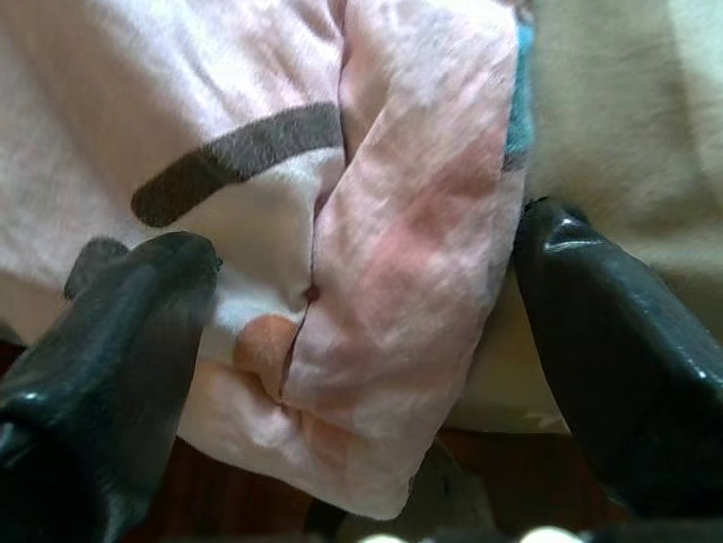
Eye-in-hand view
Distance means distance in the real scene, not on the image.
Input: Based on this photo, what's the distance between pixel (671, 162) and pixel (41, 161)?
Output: about 126 mm
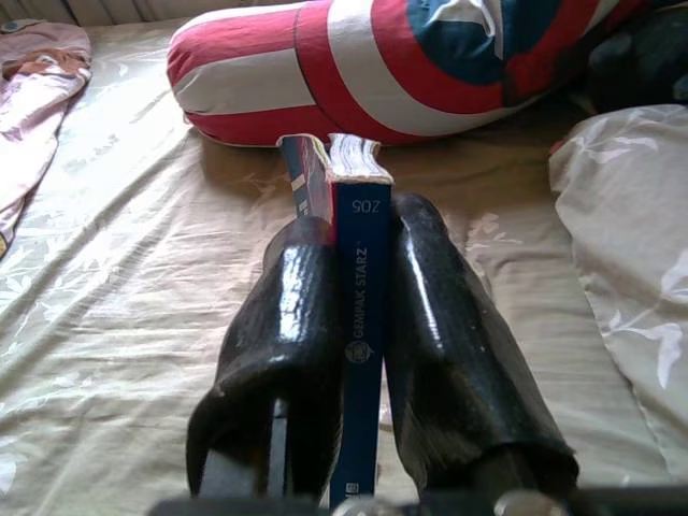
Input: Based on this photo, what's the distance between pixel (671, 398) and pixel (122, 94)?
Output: about 1038 mm
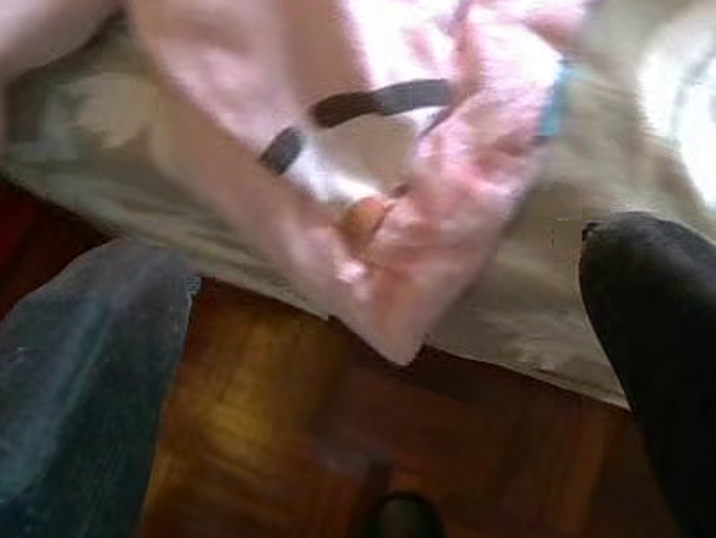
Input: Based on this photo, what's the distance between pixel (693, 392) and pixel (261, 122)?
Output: about 203 mm
